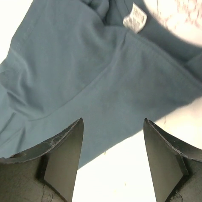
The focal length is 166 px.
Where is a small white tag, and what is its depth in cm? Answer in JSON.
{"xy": [134, 18], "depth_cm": 20.9}
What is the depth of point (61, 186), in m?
0.089
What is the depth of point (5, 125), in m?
0.319
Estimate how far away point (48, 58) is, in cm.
25.4
